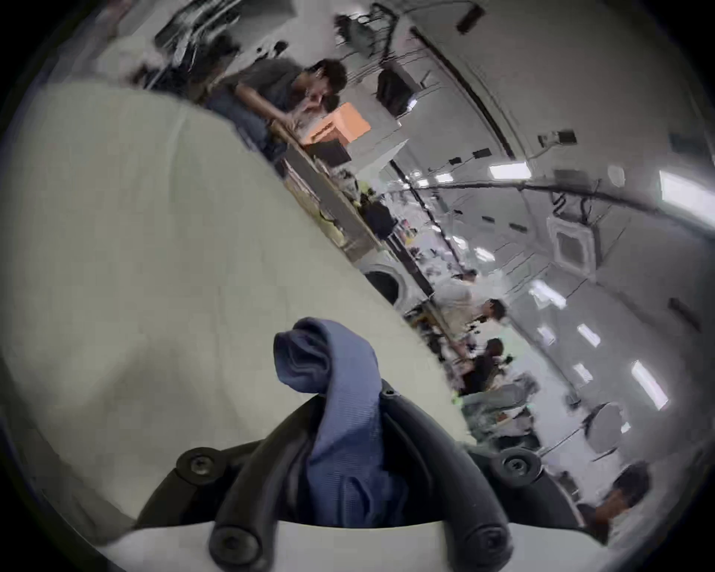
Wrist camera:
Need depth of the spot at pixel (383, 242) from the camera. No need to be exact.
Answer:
143 centimetres.
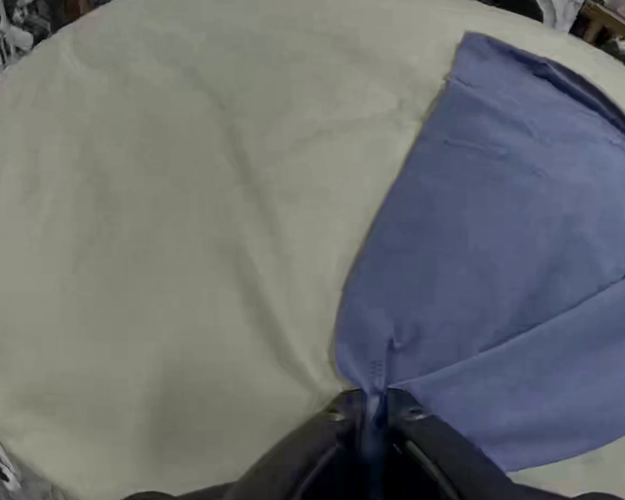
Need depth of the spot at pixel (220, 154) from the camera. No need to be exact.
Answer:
17 centimetres.
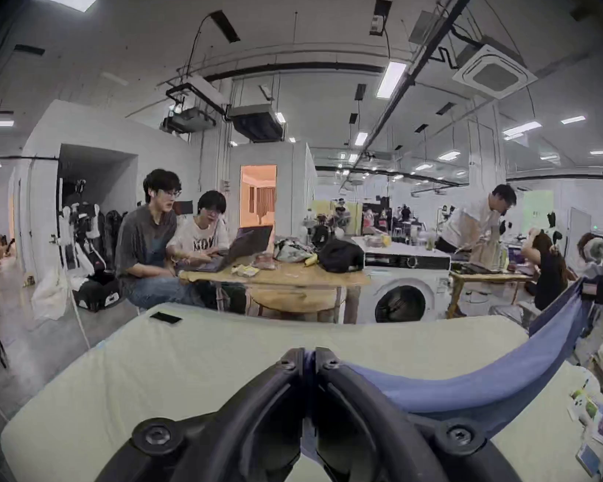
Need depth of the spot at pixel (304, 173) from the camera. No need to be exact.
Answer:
604 centimetres.
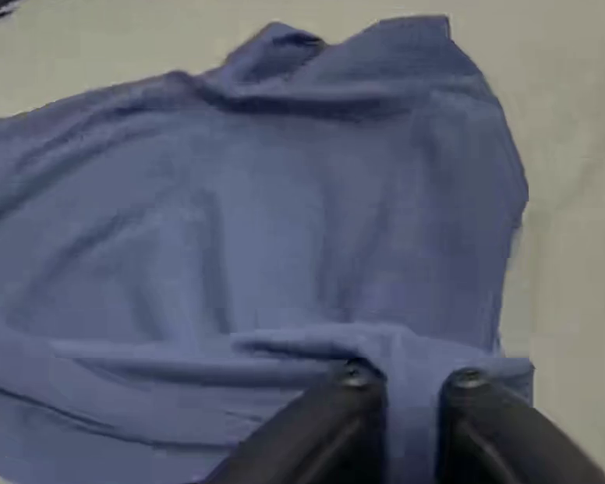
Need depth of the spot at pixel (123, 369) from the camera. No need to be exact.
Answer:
19 centimetres.
